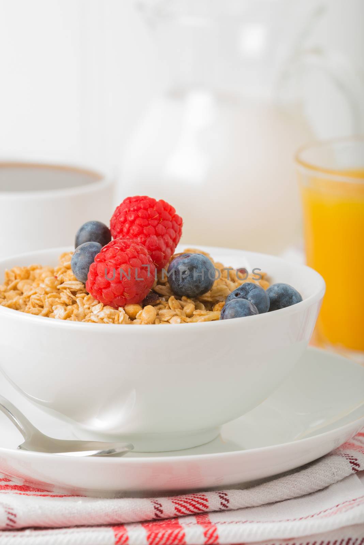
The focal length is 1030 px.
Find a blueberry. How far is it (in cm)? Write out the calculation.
Pixel: (191, 275)
Endpoints: (168, 279), (214, 270)
Span in pixels = √((214 - 168)² + (279 - 270)²) = 47 px
Real span ≈ 1.4 cm
Distance = focal length · real span / span in pixels = 1030 · 1.4 / 47 = 30.7 cm
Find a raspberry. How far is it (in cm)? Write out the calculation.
Pixel: (149, 226)
Endpoints: (119, 205), (176, 245)
Span in pixels = √((176 - 119)² + (245 - 205)²) = 70 px
Real span ≈ 2.3 cm
Distance = focal length · real span / span in pixels = 1030 · 2.3 / 70 = 33.8 cm
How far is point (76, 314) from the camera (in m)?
0.308
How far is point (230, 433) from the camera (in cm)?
32.8
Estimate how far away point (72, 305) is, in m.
0.315
